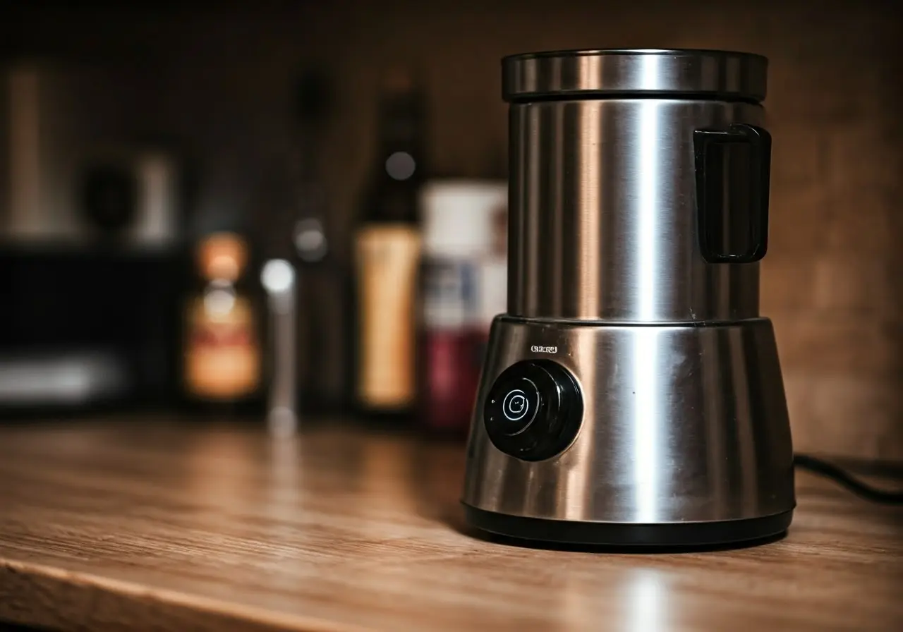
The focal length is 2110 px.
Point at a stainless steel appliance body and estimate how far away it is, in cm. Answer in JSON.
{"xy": [633, 307], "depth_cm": 95.6}
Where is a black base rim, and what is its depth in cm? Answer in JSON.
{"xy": [629, 531], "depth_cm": 94.5}
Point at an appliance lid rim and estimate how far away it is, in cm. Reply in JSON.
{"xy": [635, 73], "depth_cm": 95.4}
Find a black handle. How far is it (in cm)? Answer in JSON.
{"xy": [732, 192], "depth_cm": 96.6}
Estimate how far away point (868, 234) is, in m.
1.26
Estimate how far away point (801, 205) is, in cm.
128.5
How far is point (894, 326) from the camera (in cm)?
125.0
